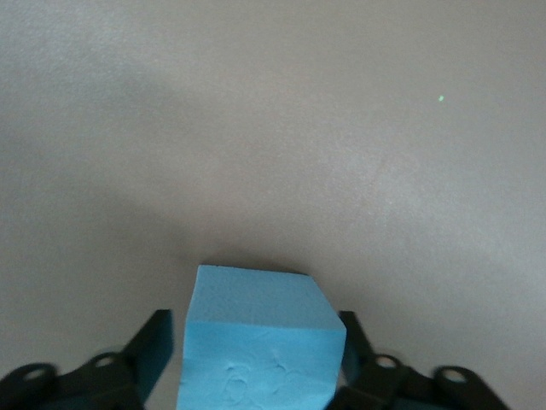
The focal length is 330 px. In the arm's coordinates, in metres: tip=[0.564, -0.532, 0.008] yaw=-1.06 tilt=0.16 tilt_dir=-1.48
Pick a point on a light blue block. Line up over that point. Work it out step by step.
Light blue block: pixel (260, 342)
Spot straight below the gripper: (254, 333)
Gap right in the picture: about -0.001 m
Gap up in the picture: about 0.022 m, after correcting for the viewing angle (in raw pixels, the point is below the landing spot)
Picture right, in the arm's axes = (cos(yaw), sin(yaw)) = (cos(-1.06), sin(-1.06)) = (0.489, -0.872)
Picture up, in the arm's axes = (-sin(yaw), cos(yaw)) = (0.872, 0.489)
Move = gap right * picture right + gap up * picture up = -0.001 * (0.489, -0.872) + 0.022 * (0.872, 0.489) = (0.019, 0.012) m
Target = tip + move = (0.564, -0.532) + (0.019, 0.012) = (0.583, -0.520) m
Distance to move = sqrt(0.019^2 + 0.012^2) = 0.022 m
Lined up already (within 0.02 m)? 0.022 >= 0.02, so no
